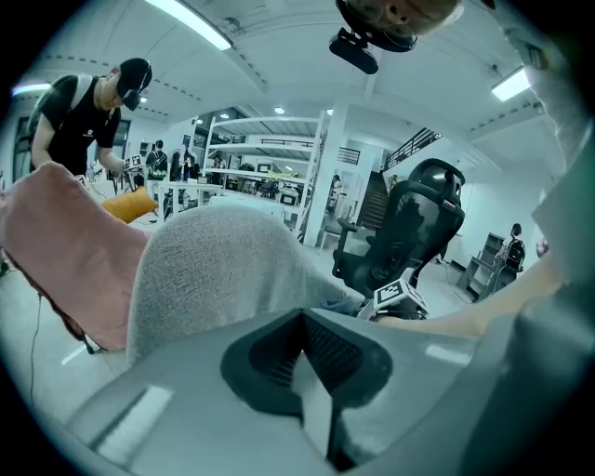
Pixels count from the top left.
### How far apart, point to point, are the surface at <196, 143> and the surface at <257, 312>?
approx. 704.7 cm

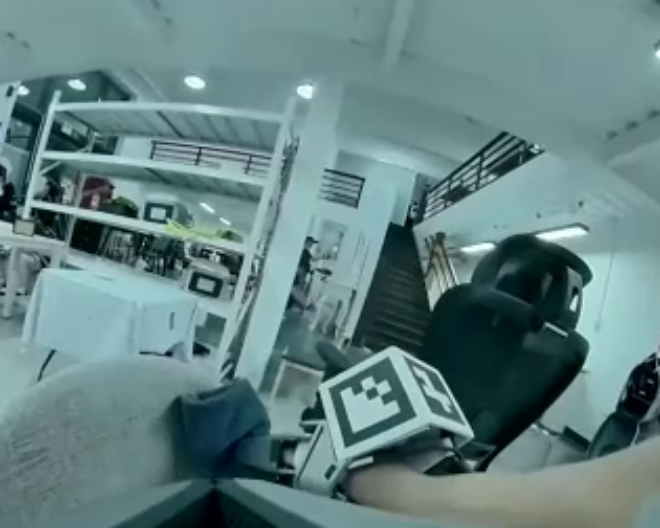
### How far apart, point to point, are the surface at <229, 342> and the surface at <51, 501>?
approx. 181.2 cm

